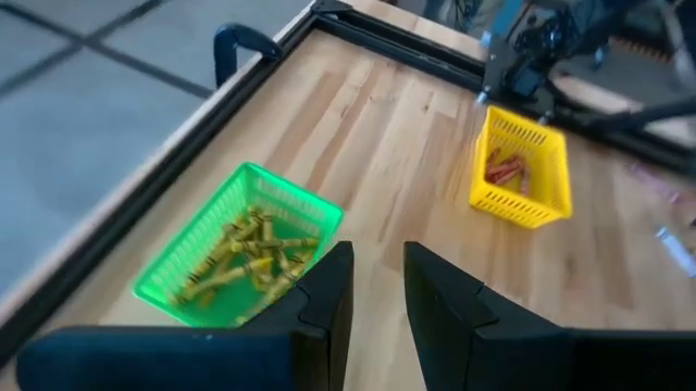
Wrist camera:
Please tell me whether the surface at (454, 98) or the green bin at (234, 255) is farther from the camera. surface at (454, 98)
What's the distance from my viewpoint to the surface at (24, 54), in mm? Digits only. 1578
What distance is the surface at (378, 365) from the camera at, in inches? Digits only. 12.5
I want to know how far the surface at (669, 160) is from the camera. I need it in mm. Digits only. 581
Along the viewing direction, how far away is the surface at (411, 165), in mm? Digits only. 469
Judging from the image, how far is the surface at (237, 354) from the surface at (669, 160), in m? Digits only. 0.775
